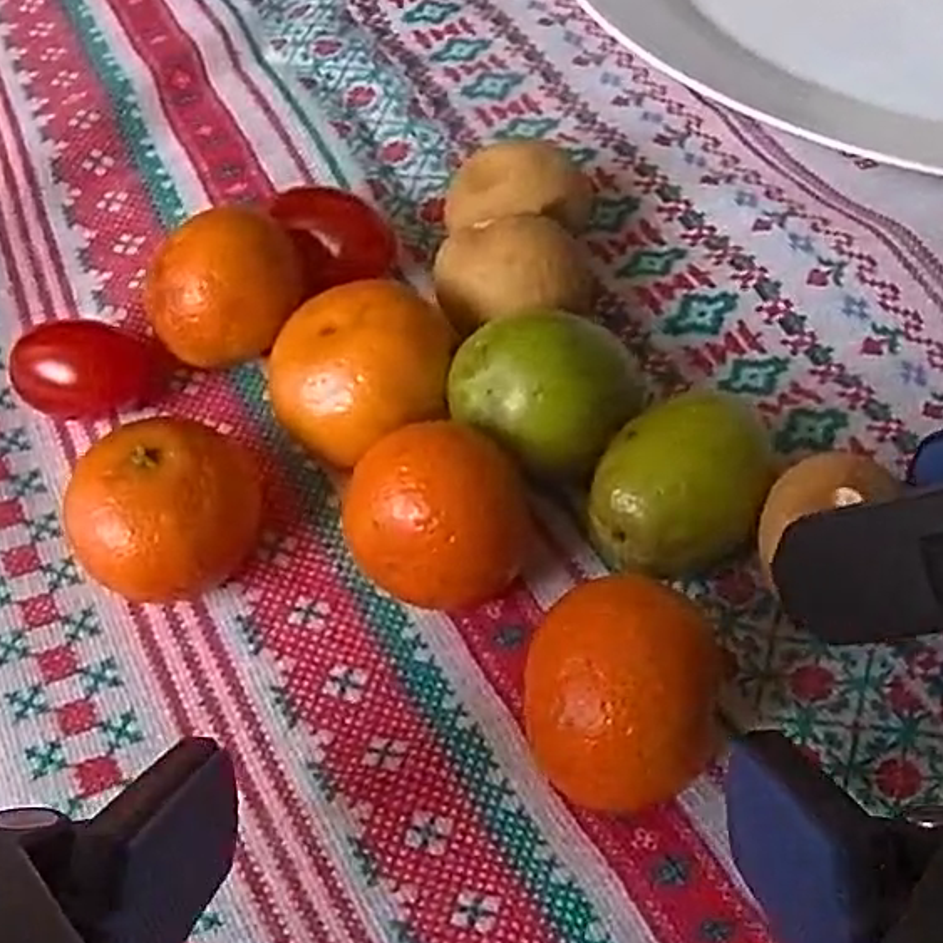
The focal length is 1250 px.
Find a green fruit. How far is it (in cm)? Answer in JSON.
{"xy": [538, 381], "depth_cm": 20.2}
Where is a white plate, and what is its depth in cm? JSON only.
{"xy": [901, 2], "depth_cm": 32.7}
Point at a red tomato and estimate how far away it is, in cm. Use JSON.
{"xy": [72, 365], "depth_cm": 22.2}
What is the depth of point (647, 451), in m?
0.20
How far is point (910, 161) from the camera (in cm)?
26.1
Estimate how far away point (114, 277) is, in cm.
25.5
